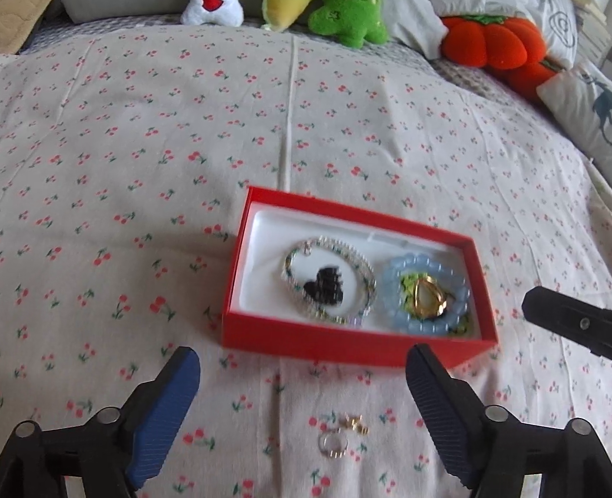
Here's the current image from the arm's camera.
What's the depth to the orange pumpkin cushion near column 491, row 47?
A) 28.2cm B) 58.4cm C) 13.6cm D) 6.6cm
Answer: B) 58.4cm
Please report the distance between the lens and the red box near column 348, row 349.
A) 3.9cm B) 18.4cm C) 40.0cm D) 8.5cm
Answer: B) 18.4cm
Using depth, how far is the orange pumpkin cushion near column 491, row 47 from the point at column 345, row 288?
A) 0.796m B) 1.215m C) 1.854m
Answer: A) 0.796m
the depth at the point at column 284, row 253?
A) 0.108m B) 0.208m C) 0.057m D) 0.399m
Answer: B) 0.208m
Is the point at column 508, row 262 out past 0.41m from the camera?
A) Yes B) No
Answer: B) No
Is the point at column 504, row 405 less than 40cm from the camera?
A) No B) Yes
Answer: B) Yes
